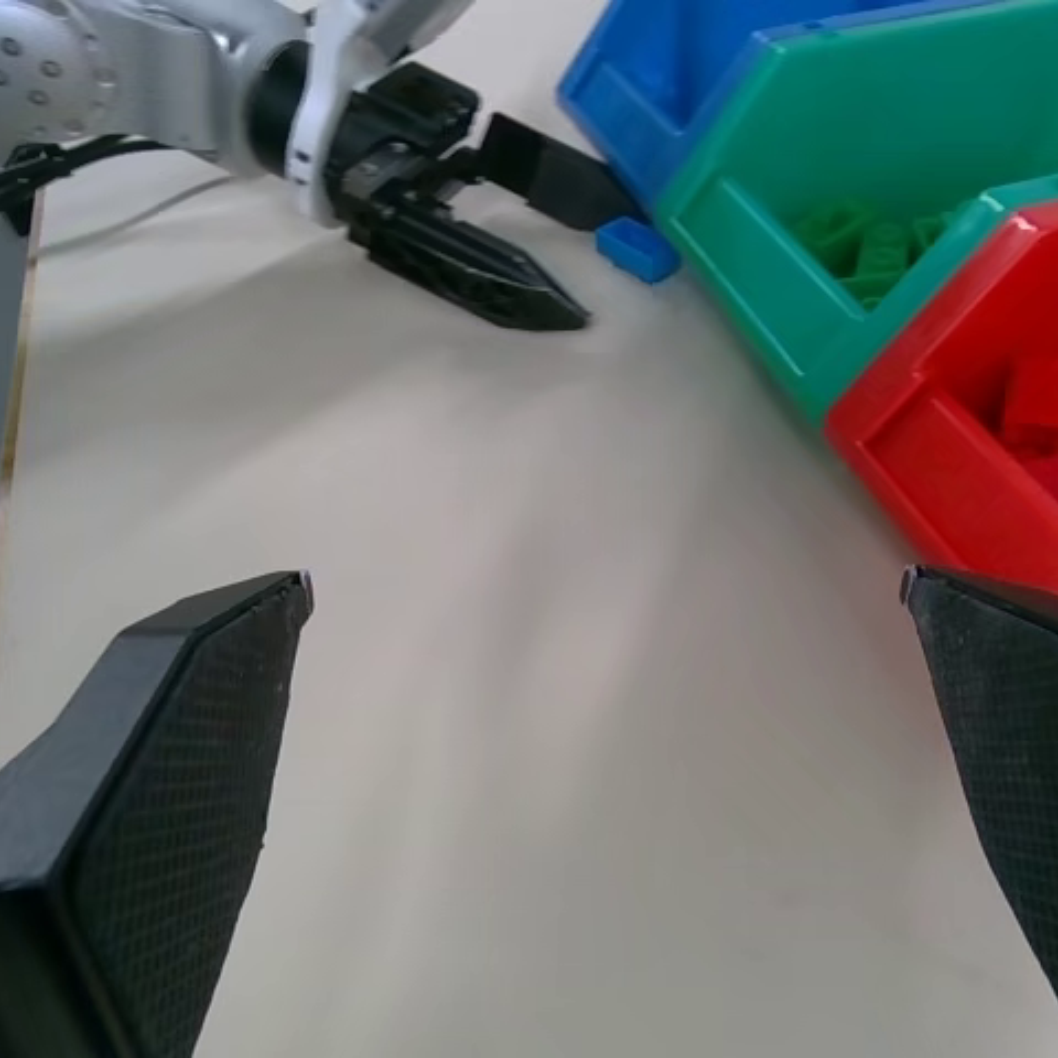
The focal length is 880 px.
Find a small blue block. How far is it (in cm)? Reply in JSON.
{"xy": [629, 243], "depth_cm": 33.3}
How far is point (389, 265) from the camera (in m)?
0.33
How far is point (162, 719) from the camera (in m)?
0.07
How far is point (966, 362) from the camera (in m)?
0.21
